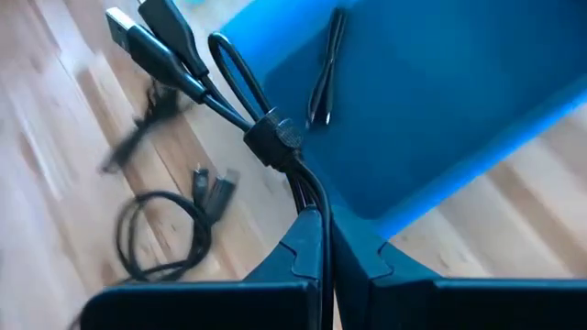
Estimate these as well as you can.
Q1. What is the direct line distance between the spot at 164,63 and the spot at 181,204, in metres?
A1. Around 0.175 metres.

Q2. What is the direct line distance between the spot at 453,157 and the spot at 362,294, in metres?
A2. Around 0.202 metres.

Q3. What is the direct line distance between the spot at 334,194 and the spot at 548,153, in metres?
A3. Around 0.161 metres.

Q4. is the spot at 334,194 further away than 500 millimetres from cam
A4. No.

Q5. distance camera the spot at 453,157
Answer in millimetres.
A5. Around 231 millimetres.

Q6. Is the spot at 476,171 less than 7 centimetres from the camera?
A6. No.

